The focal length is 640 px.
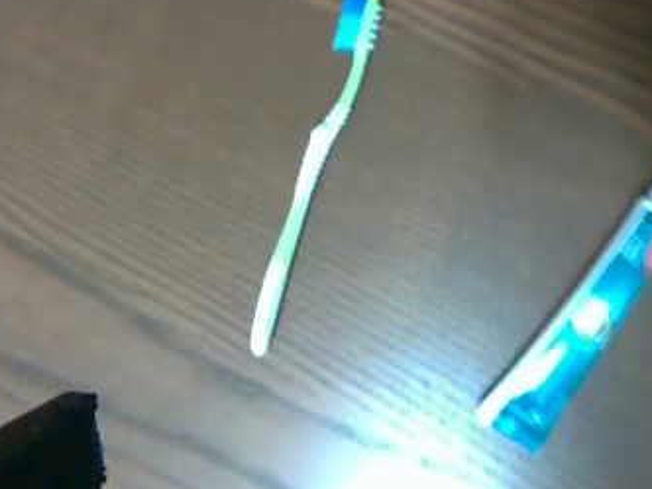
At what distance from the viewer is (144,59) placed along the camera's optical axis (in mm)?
348

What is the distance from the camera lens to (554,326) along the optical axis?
0.280 m

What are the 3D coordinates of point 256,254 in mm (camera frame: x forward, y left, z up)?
(334, 35, -4)

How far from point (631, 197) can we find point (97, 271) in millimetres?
278

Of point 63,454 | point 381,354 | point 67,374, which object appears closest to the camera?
point 63,454

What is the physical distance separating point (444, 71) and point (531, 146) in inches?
2.18

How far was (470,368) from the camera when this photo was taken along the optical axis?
304 millimetres

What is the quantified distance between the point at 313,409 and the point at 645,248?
0.580ft

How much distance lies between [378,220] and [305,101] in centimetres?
7.1

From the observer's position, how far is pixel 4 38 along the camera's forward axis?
37.3cm

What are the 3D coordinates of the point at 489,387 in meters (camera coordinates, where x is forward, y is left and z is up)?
(0.302, -0.078, -0.068)

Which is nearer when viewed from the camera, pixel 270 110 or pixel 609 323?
pixel 609 323

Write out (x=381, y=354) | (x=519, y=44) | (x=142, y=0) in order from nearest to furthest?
1. (x=519, y=44)
2. (x=381, y=354)
3. (x=142, y=0)

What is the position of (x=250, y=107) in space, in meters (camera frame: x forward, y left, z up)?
(0.331, 0.038, 0.071)

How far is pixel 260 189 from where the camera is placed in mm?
332

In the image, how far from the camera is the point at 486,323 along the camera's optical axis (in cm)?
30.1

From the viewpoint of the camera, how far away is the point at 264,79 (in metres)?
0.328

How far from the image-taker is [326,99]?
0.319 meters

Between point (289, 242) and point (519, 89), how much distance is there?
136mm

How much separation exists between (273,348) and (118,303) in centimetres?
9.1

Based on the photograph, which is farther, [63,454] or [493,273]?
[493,273]

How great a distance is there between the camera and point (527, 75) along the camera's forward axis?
290 millimetres
